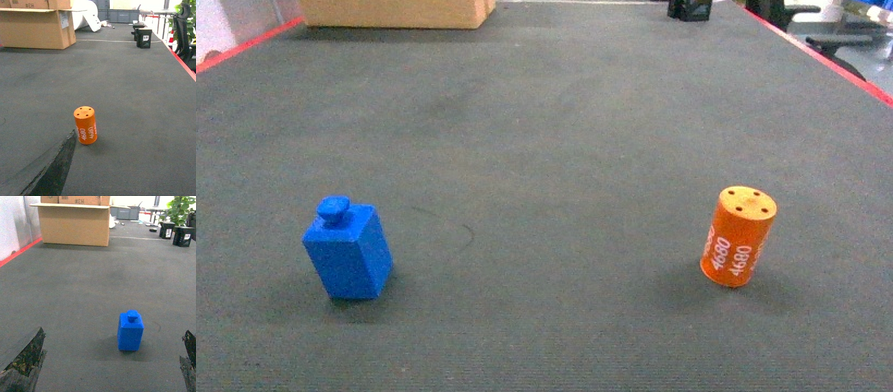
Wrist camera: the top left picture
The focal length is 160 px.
The orange cap located at [85, 125] measures 4 cm across.
In the real world, the longest dimension of the orange cap located at [85, 125] is about 9 cm.
Of the two, the office chair located at [182, 35] and the orange cap located at [85, 125], the farther is the office chair.
